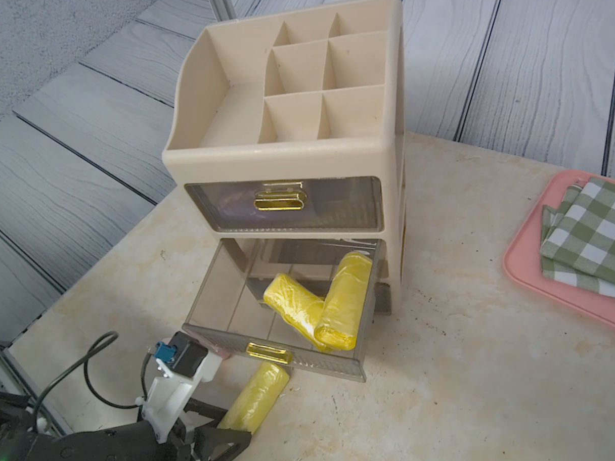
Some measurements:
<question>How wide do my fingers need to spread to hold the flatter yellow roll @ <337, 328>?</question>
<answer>Probably around 0.037 m.</answer>
